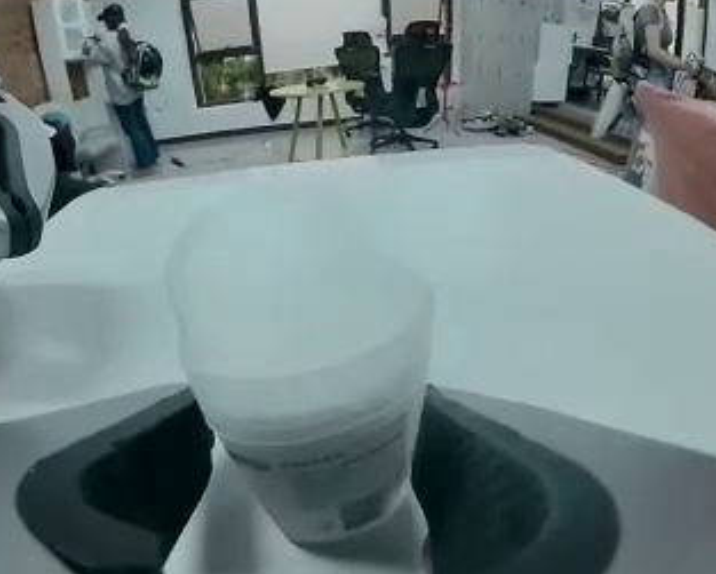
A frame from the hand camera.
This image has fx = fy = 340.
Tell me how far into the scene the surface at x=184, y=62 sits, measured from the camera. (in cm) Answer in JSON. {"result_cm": 376.7}
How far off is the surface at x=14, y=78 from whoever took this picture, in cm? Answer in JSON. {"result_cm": 191.4}
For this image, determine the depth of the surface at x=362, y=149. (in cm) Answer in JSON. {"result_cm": 337.9}
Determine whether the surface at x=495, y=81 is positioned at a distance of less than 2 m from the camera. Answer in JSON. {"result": false}
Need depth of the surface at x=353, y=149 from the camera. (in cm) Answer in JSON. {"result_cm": 339.8}
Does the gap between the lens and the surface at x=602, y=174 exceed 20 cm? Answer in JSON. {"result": true}
